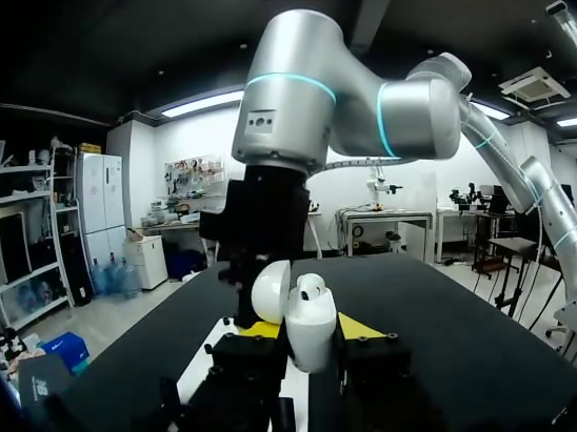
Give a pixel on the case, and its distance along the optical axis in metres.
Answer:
(310, 330), 0.110 metres

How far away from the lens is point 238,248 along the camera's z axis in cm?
20.2

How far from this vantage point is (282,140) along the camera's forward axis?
0.175 meters

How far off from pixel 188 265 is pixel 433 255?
3.257 meters

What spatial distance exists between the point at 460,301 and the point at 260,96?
18.62 inches

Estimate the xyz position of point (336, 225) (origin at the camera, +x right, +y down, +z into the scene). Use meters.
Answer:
(0.660, 0.129, 3.024)

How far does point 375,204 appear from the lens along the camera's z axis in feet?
8.492

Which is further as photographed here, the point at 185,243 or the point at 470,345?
the point at 185,243

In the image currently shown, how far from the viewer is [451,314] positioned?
0.283 metres

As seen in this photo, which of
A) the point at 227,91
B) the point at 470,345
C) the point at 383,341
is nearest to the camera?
the point at 383,341

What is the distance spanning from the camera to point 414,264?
57.0cm

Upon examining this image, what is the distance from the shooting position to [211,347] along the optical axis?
259 millimetres

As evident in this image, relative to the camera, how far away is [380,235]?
3.033 meters

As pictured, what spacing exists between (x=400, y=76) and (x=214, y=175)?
123.43 inches

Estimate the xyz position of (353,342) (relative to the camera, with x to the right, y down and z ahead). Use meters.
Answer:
(0.030, 0.062, 0.092)

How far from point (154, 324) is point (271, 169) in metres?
0.377

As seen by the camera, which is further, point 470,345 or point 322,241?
point 322,241

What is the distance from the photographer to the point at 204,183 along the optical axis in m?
3.268
